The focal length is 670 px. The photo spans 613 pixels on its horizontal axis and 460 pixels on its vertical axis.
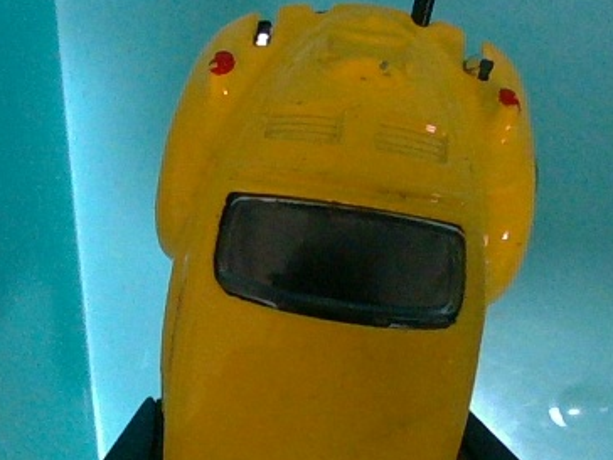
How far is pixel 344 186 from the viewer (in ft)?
0.244

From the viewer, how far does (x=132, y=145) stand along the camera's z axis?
0.140 meters

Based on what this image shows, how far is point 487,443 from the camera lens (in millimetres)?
84

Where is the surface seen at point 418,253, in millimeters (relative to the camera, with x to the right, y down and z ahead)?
(12, 3, 74)

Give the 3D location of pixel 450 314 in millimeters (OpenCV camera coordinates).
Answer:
(16, 9, 75)

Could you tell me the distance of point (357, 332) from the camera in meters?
0.073

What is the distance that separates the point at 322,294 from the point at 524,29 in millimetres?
80

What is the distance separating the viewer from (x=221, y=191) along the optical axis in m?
0.076

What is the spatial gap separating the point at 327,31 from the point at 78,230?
0.084m

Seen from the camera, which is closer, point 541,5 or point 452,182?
point 452,182

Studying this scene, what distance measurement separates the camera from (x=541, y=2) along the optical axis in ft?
0.420

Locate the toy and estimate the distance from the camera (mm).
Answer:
[335, 356], 74 mm

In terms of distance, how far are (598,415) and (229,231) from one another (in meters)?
0.100

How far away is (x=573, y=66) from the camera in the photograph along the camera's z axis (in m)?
0.129

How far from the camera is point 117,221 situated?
14.3 centimetres

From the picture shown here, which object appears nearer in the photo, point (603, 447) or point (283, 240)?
point (283, 240)

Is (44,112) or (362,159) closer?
(362,159)

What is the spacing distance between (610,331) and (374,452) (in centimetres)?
7.9
